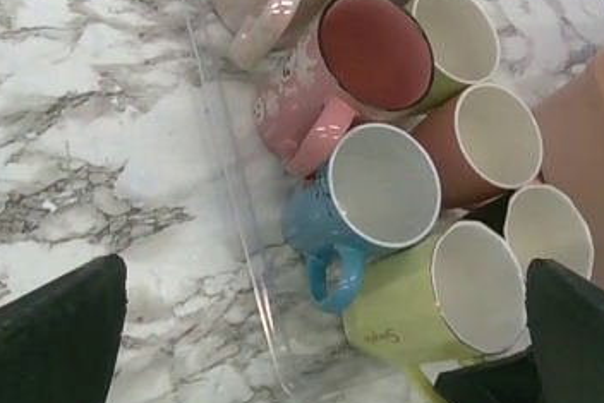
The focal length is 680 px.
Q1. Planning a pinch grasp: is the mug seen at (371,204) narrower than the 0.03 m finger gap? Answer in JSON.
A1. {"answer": false}

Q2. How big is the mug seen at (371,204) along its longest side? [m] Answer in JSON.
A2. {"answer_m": 0.106}

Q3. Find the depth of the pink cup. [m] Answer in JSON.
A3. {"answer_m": 0.437}

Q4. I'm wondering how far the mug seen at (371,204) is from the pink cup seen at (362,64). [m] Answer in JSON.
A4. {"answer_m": 0.092}

